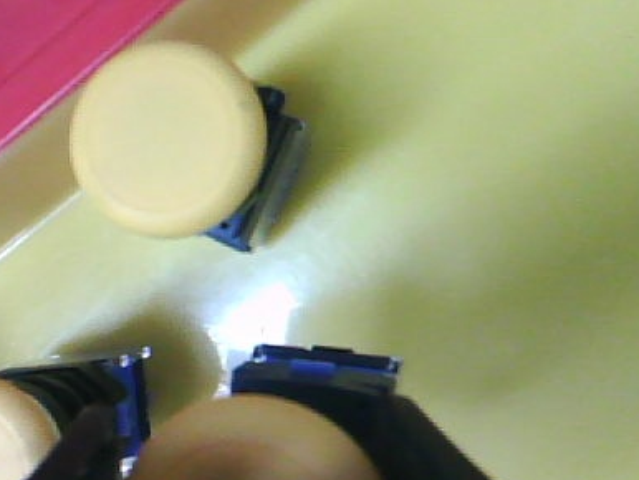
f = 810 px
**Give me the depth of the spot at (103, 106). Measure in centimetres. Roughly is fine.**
approx. 16 centimetres

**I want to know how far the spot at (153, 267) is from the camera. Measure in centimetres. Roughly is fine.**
approx. 23 centimetres

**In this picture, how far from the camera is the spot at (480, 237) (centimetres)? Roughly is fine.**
approx. 22 centimetres

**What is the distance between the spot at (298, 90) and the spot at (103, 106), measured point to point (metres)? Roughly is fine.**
approx. 0.08 metres

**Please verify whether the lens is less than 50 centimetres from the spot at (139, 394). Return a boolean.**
true

